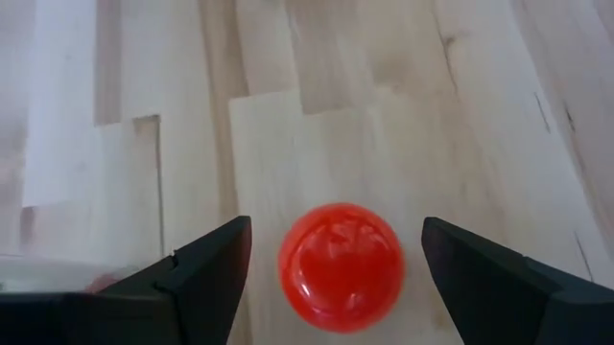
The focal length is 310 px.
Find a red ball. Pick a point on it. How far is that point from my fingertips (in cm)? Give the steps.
Where the fingertips would meet: pixel (338, 230), depth ≈ 11.0 cm
Red ball: pixel (340, 260), depth ≈ 12.3 cm
Ahead = object depth - fingertip depth = 12.3 - 11.0 = 1.3 cm
Right of the fingertips ≈ 0.2 cm
Down from the fingertips ≈ 1.4 cm
Total distance = sqrt(ahead^2 + right^2 + down^2) = sqrt(1.3^2 + 0.2^2 + 1.4^2) = 1.9 cm
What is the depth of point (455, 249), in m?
0.086
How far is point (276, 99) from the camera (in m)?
0.185
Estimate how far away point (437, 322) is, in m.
0.147
